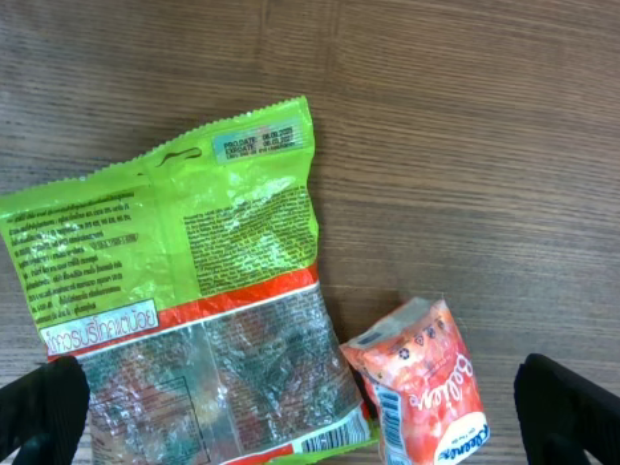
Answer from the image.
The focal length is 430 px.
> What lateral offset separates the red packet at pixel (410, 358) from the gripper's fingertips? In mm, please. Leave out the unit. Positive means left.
-47
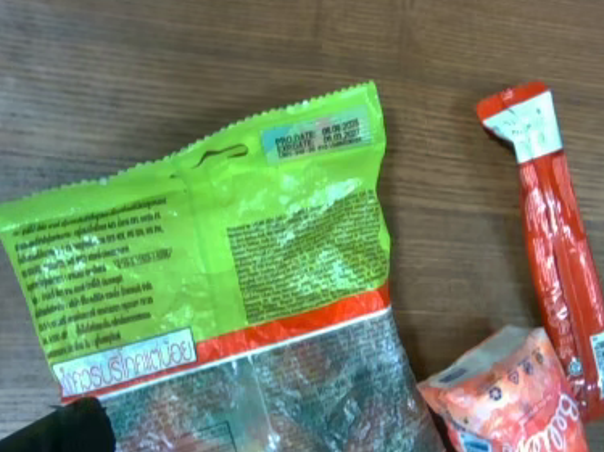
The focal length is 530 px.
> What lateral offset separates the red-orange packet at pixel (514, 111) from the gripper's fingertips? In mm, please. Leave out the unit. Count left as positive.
-58
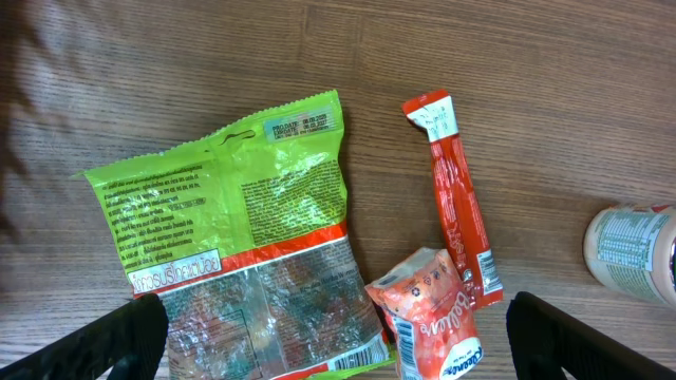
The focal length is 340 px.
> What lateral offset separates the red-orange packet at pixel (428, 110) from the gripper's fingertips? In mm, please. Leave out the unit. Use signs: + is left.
-58
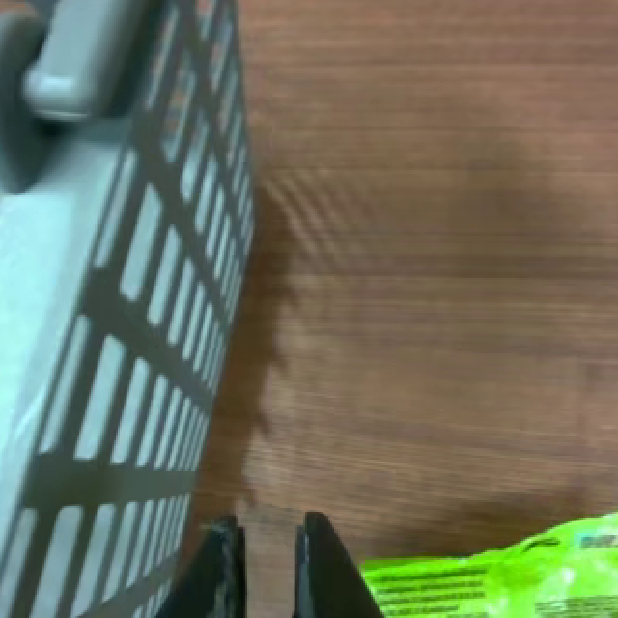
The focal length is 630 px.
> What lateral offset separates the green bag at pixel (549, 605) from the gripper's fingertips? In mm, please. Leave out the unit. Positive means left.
-125
